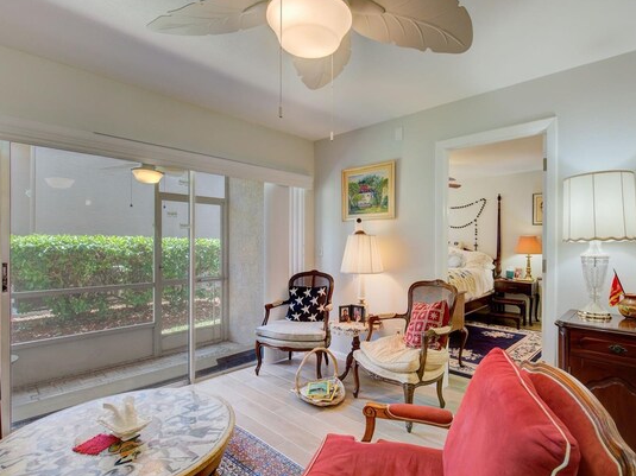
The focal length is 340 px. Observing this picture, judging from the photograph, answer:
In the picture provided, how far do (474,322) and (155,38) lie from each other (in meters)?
5.23

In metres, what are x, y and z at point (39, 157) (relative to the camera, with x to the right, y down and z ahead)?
(-2.10, -0.61, 2.75)

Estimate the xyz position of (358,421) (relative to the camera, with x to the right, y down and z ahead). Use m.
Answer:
(0.30, 1.34, 2.43)

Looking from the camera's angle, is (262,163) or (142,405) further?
(262,163)

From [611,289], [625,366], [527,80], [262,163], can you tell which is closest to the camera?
[625,366]

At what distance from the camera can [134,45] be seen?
222cm

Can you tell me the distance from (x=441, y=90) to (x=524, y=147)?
215 cm

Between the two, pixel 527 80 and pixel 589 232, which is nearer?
pixel 589 232

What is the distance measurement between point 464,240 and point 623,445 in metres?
5.84

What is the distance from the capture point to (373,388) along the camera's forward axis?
9.78 feet

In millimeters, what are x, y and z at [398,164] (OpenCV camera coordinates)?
(812, -729, 3308)

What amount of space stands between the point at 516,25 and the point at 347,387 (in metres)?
2.95

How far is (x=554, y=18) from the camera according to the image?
1757mm

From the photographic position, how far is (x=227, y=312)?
4.30m

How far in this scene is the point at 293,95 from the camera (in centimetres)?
286

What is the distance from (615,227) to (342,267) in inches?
85.0

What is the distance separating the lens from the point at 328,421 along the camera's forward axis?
96.3 inches

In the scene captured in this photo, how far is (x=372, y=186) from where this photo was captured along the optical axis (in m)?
3.50

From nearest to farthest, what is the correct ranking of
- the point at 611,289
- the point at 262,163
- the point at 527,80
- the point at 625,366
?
the point at 625,366 < the point at 611,289 < the point at 527,80 < the point at 262,163

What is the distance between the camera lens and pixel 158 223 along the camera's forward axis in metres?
3.35

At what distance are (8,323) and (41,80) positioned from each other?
1.62 m

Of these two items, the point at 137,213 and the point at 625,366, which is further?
the point at 137,213

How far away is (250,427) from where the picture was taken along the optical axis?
2.43 metres
